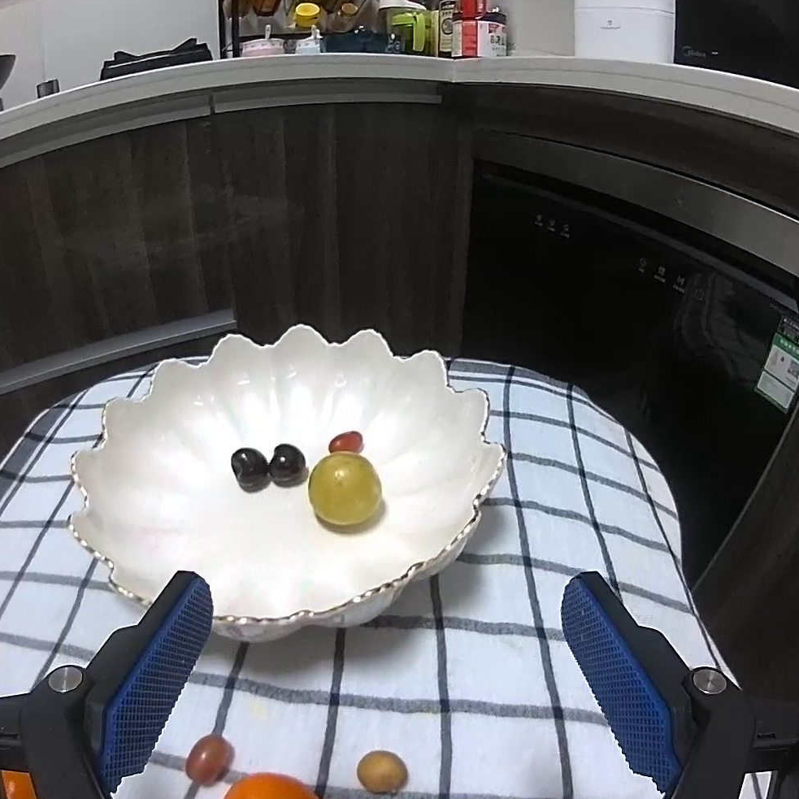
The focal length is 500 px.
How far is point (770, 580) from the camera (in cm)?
41.3
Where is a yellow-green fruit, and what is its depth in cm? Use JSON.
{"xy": [345, 492], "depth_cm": 31.5}
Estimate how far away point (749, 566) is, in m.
0.443
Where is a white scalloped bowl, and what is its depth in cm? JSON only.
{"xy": [165, 503], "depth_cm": 34.3}
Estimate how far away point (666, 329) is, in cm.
49.6
